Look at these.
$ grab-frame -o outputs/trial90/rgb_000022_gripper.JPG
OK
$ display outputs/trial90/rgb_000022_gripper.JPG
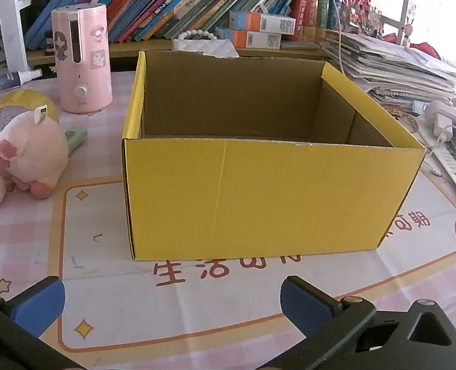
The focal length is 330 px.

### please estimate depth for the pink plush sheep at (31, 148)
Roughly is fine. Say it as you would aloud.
Twenty-eight centimetres

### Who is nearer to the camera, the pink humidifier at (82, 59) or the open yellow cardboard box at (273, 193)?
The open yellow cardboard box

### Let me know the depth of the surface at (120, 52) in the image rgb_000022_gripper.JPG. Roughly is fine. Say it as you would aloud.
Sixty-four centimetres

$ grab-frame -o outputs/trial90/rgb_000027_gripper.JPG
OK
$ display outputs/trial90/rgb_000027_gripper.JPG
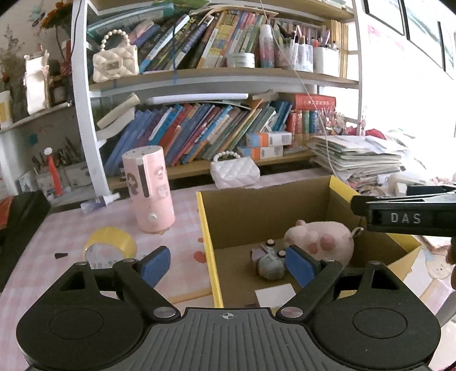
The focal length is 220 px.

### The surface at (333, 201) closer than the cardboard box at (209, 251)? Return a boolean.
False

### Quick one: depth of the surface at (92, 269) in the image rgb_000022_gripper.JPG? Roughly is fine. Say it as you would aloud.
Twenty-six centimetres

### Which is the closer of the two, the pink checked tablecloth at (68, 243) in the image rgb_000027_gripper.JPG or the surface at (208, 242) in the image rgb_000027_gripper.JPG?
The surface at (208, 242) in the image rgb_000027_gripper.JPG

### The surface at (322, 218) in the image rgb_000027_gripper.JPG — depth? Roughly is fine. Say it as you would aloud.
Thirty-nine centimetres

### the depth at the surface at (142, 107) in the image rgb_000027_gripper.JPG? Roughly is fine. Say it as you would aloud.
Sixty centimetres

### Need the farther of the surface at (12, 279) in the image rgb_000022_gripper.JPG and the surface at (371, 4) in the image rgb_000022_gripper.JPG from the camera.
The surface at (371, 4) in the image rgb_000022_gripper.JPG

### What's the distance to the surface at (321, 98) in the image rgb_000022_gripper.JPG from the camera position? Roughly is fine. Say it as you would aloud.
Forty-two centimetres

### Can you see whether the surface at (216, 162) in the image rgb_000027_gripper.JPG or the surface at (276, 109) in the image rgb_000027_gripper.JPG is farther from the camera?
The surface at (276, 109) in the image rgb_000027_gripper.JPG

